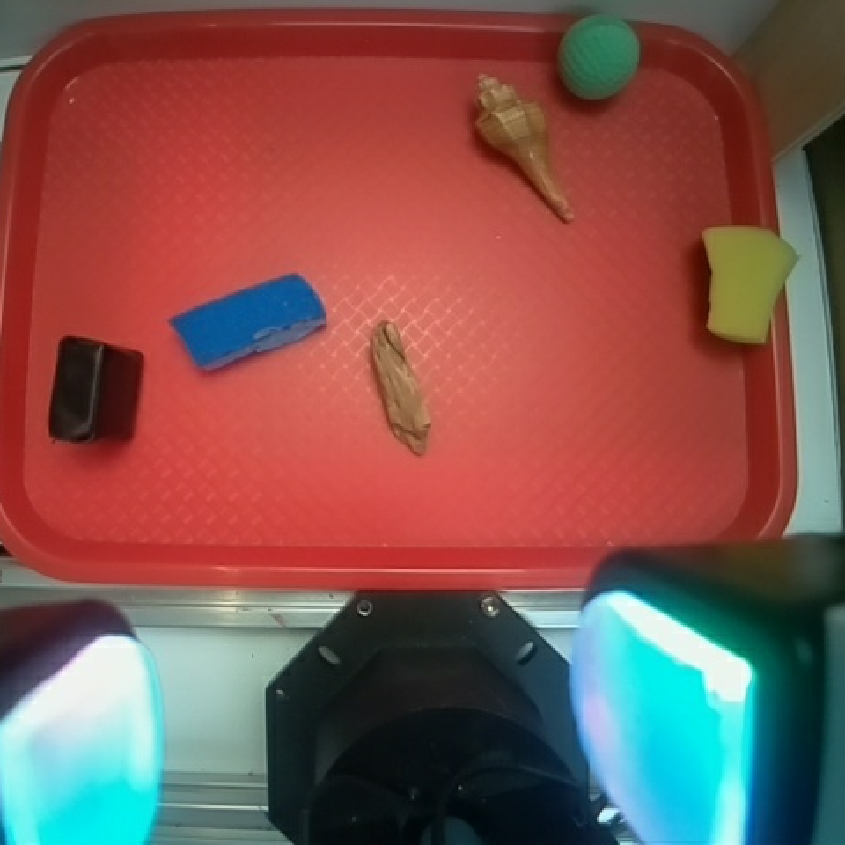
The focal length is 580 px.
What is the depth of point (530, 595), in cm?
29.4
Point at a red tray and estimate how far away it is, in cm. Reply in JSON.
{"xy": [368, 527], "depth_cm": 29.8}
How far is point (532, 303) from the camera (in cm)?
30.7
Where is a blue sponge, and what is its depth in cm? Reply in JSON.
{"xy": [250, 319], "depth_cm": 28.2}
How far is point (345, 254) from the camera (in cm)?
30.9
